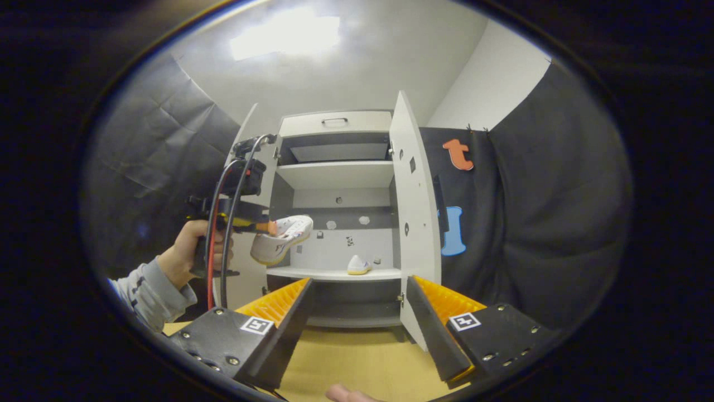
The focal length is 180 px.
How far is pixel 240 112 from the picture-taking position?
175.0 cm

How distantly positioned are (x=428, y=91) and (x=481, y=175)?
5.276 ft

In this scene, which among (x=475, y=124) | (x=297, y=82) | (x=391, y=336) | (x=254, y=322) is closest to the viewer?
(x=254, y=322)

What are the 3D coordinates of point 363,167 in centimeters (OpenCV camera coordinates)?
(2.4, -17.7, 72.0)

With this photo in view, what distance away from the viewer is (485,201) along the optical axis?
92.2 centimetres

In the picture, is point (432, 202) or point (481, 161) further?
point (481, 161)

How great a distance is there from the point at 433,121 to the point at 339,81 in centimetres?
140.6

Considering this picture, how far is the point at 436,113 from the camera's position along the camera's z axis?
6.575ft

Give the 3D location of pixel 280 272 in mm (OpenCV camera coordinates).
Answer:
(-282, 277, 567)

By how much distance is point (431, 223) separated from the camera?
335mm

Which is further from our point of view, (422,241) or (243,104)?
(243,104)

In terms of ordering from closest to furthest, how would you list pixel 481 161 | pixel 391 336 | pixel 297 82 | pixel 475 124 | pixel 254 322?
1. pixel 254 322
2. pixel 391 336
3. pixel 481 161
4. pixel 475 124
5. pixel 297 82

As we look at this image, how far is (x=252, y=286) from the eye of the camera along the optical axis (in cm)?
42.9

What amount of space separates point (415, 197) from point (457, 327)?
15.68 inches

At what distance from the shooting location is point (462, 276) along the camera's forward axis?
85.3cm

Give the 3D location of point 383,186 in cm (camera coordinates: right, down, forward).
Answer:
(13.4, -11.4, 92.9)

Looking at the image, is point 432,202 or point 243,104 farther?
point 243,104

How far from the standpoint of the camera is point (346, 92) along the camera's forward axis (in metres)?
1.778

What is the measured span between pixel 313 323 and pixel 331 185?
721 millimetres

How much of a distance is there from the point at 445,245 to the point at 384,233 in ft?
1.290

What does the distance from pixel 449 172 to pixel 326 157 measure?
2.522ft

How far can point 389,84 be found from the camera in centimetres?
164.3

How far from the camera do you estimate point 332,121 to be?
2.370 feet
